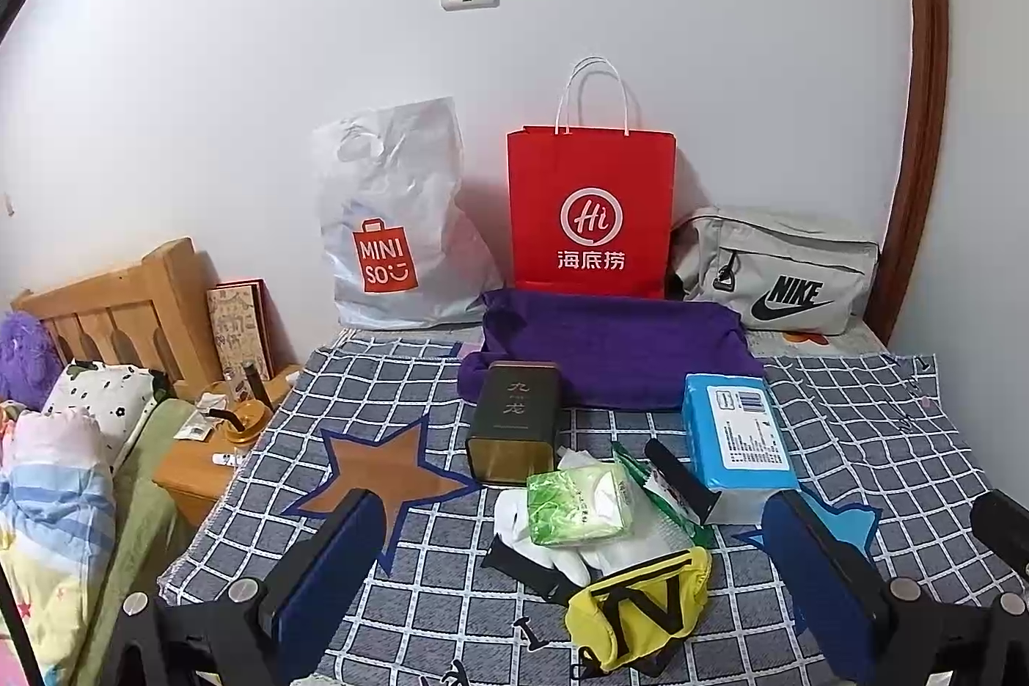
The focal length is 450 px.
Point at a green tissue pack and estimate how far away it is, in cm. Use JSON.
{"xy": [576, 505], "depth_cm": 31.6}
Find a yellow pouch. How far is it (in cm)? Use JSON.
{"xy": [625, 618], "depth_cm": 28.0}
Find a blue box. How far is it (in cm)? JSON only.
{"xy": [738, 455], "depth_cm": 37.4}
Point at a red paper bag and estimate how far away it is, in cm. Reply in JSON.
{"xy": [588, 194], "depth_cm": 58.1}
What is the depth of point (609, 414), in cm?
50.1
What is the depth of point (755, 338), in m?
0.651
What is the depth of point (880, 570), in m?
0.315
